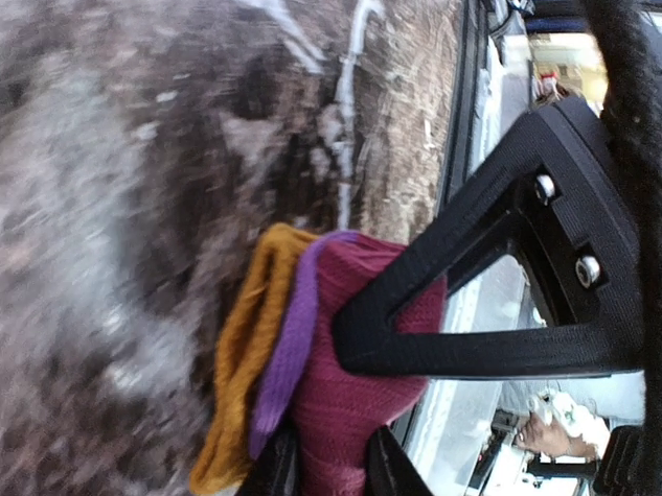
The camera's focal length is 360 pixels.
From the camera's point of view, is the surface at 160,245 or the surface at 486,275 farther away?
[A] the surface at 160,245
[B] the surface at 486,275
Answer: [B]
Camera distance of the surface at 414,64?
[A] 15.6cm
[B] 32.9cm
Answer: [A]
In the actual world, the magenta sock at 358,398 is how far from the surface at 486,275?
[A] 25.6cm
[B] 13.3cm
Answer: [A]
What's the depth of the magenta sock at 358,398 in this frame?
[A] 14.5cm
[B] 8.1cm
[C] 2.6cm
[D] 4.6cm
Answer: [B]
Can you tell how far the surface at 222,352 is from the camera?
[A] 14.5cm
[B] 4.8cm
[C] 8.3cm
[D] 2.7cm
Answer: [C]
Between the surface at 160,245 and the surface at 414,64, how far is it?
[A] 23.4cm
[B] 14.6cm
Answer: [B]
